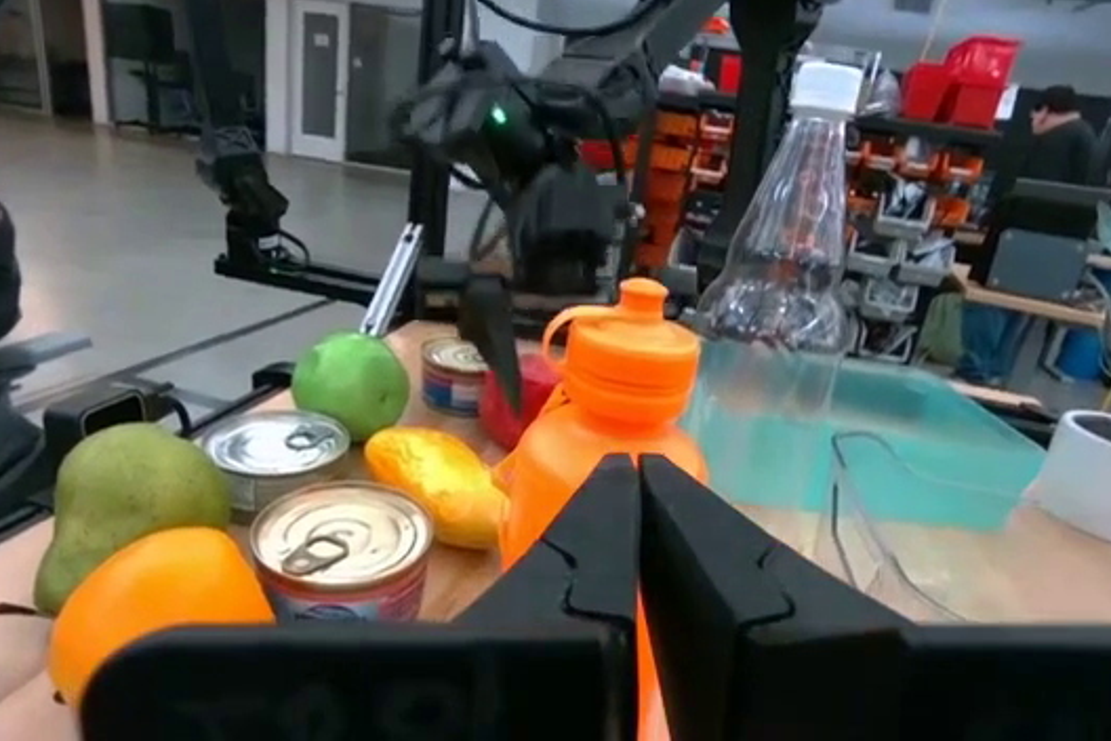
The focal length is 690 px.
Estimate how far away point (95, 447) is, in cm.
32.5
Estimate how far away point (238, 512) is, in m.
0.387
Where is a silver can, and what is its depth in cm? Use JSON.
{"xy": [278, 449], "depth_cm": 41.4}
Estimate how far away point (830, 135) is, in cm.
33.5
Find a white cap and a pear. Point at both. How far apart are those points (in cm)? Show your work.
White cap: pixel (825, 87), depth ≈ 32.6 cm
Pear: pixel (144, 485), depth ≈ 31.9 cm
Difference in the image plane ≈ 37.5 cm
Depth difference = 32.6 - 31.9 = 0.7 cm
Straight-line distance = sqrt(difference in the image plane^2 + depth difference^2) = sqrt(37.5^2 + 0.7^2) = 37.5 cm
